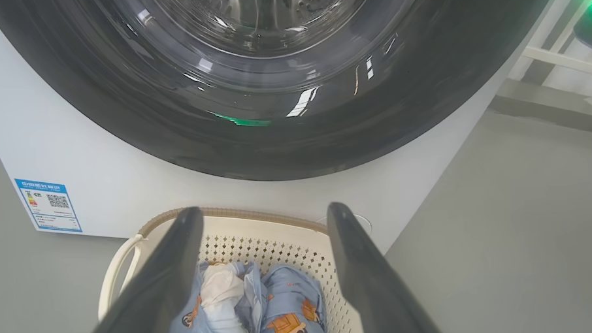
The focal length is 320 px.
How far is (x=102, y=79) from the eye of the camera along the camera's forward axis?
0.303 metres

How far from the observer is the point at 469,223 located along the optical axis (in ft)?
2.529

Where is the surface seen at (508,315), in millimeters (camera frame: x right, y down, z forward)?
(388, 275, 595)

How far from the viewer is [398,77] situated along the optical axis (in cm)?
33.0

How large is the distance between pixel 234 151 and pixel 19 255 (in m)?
0.409

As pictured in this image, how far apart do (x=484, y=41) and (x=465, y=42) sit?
1.5 cm

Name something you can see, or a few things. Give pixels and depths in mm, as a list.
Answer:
- blue label (49,206): 438 mm
- washing machine door (261,143): 356 mm
- clothes (222,327): 366 mm

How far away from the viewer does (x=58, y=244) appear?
48.9 cm

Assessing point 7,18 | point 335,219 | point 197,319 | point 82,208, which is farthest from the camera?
point 82,208

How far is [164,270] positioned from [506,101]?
153.6cm

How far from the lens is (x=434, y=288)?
1.980 ft

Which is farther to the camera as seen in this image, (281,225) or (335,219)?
(281,225)

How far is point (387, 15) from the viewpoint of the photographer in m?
0.328

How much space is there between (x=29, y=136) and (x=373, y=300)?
452 mm

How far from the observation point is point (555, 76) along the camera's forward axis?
5.106 ft

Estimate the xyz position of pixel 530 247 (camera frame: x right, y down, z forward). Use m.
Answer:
(0.539, 0.187, 0.757)

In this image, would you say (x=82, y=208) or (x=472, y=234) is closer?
(x=82, y=208)

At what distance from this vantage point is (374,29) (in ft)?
1.107
